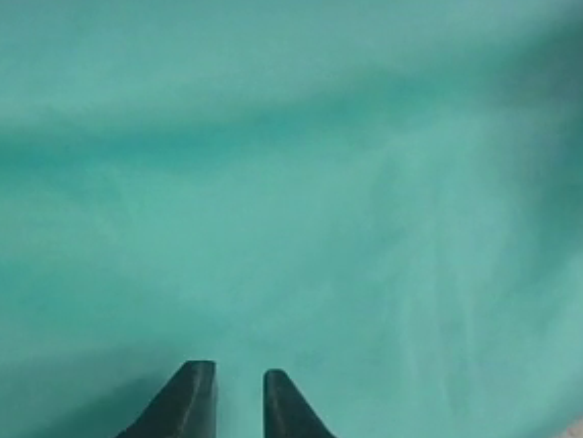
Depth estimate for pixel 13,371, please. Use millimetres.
Around 148 millimetres.

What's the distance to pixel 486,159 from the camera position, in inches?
The camera is 8.7 inches from pixel 486,159.

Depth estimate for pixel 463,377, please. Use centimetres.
The camera is 20.3 centimetres from pixel 463,377.

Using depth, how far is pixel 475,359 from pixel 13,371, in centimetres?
approx 11.6 centimetres

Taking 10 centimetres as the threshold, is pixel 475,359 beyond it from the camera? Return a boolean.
True

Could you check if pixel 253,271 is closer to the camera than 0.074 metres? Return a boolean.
False

